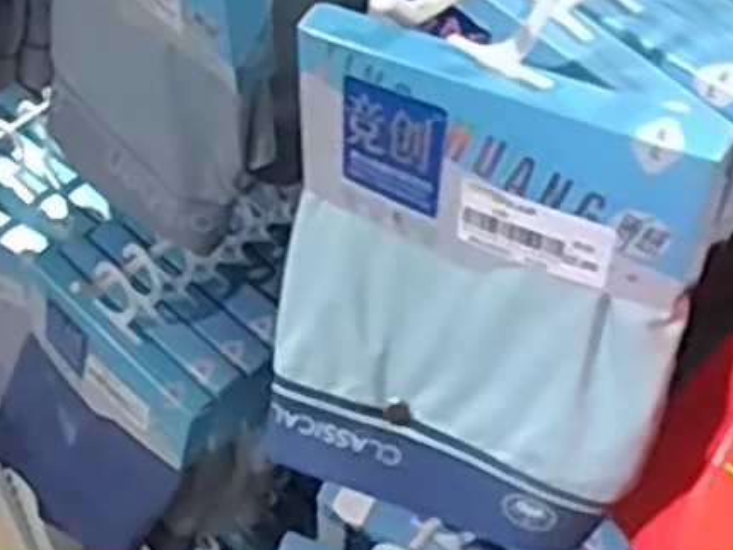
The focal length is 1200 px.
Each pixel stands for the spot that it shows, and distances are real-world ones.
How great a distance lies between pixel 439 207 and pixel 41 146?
1.286ft

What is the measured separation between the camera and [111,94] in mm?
505

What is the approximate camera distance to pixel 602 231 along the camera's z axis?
349 mm

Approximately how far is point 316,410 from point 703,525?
0.144m

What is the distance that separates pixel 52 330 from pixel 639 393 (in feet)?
1.202

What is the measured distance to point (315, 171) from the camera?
39.9 cm

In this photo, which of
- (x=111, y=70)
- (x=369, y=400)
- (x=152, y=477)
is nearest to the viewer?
(x=369, y=400)

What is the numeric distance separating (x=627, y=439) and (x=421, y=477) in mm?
74

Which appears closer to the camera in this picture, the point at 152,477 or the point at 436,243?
the point at 436,243

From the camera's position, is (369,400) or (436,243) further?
(369,400)

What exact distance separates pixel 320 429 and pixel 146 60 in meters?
0.161

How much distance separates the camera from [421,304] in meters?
0.401

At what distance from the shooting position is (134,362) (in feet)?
2.026

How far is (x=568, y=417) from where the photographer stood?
39.2cm

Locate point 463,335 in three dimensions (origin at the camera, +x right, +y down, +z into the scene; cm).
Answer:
(3.0, 1.9, 39.8)

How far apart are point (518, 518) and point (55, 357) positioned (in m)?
0.330

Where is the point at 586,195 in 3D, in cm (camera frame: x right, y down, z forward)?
(5.9, -2.2, 34.2)

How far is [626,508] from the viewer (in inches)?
16.20

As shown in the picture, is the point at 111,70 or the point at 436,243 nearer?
the point at 436,243

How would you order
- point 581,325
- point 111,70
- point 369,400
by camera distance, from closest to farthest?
point 581,325 < point 369,400 < point 111,70

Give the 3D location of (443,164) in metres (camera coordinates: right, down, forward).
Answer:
(0.022, -0.033, 0.360)

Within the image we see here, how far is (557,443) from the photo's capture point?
39.9cm

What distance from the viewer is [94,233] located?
661 mm
